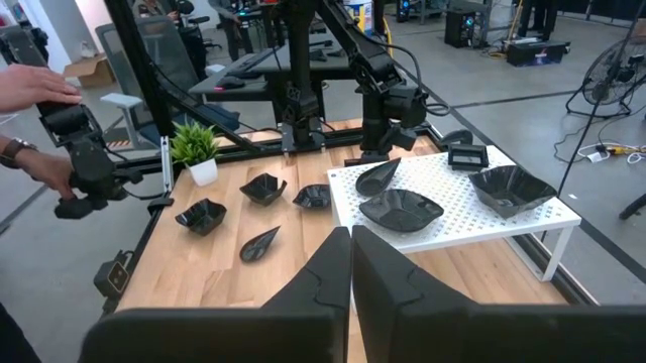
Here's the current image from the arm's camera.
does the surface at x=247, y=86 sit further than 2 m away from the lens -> Nope
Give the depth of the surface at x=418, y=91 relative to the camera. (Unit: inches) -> Approximately 23.5 in.
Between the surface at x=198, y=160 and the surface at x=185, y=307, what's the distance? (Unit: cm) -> Around 37.7 cm, point to point.
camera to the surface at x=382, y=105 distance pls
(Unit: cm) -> The surface at x=382, y=105 sits about 64.4 cm away.
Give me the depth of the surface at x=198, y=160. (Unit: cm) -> Depth: 80.4 cm.
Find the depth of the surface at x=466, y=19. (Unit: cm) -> 463.2 cm, roughly.
